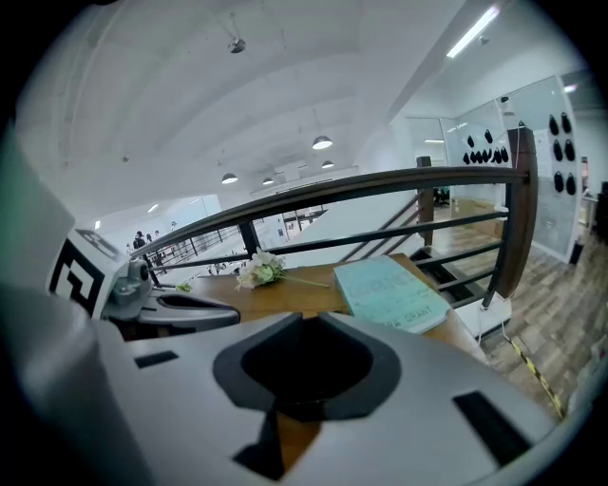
Please tell me the depth of point 238,156 as seen from the camera. Measure in meters. Round it.
=> Maybe 3.9 m.
Of the two, point 335,143 and point 235,318, which one is farther back?
=> Probably point 335,143.
Now find how far point 328,254 is from point 275,141. Measure in meters. Round it.
=> They're about 3.7 m apart.
Guess how far point 328,254 is from the lens. Measure in meters. Round it.
=> Somewhere near 2.2 m.
Is point 312,200 more remote from the camera than point 317,233? Return a boolean.
=> False
Please report the distance between the lens and point 275,141. Measure in meters. Round it.
=> It's roughly 3.7 m from the lens.
Find the distance between point 312,200 and point 235,318. Measure in meters. Round it.
=> ~0.5 m
